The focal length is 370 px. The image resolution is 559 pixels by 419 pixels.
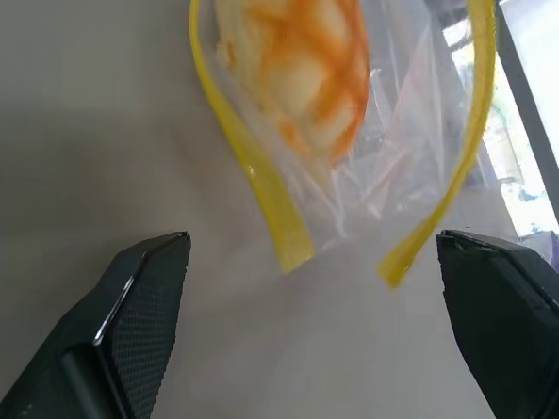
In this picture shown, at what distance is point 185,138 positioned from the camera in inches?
4.69

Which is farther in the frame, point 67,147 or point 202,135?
point 202,135

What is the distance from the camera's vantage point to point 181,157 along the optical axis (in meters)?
0.12

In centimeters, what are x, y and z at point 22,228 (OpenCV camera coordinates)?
(-5.6, 0.4, 8.0)

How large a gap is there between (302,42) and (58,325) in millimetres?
102

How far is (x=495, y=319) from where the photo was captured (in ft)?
0.24

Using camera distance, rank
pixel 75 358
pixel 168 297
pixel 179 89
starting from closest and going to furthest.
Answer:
pixel 75 358 < pixel 168 297 < pixel 179 89

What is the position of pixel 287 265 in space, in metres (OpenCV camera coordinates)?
(0.003, 0.020, 0.130)

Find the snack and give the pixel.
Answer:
[304, 54]

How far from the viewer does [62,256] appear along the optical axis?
8.4cm

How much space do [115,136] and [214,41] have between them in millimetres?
54

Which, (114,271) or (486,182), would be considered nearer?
(114,271)

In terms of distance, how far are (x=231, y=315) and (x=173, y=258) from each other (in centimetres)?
3.5

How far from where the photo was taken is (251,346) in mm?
115

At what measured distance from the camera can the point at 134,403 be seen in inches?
2.56

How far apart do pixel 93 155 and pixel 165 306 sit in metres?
0.05

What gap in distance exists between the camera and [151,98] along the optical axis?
0.377 ft

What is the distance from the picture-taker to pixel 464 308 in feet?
0.28
